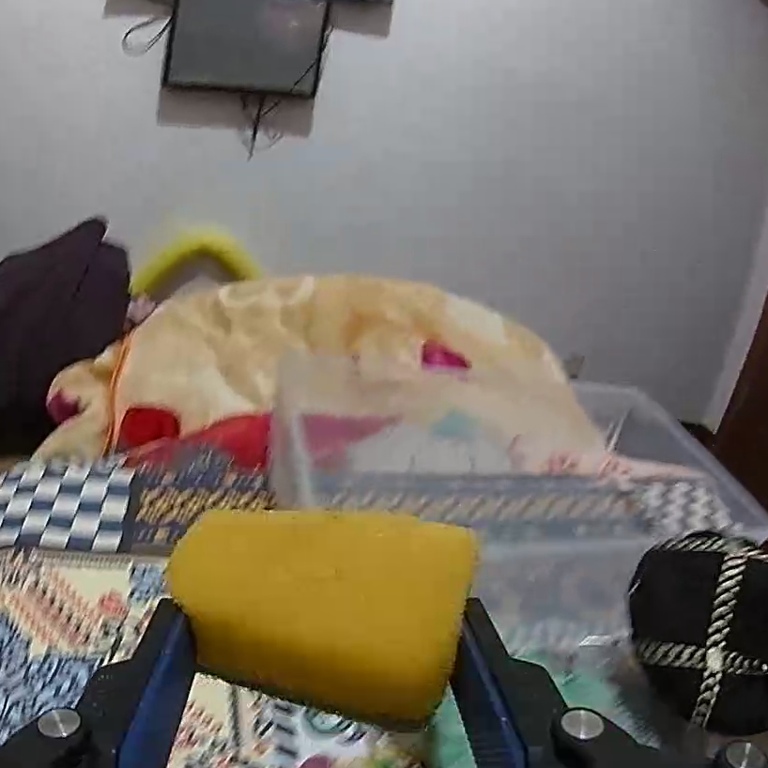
the yellow sponge seen at (340, 612)–the beige blanket seen at (205, 358) distance (centimeters): 72.2
the yellow sponge seen at (340, 612) major axis length (centimeters): 5.9
the yellow sponge seen at (340, 612) physical width (centimeters): 3.9
closer to camera (the yellow sponge seen at (340, 612) vs the dark garment seen at (53, 302)): yellow sponge
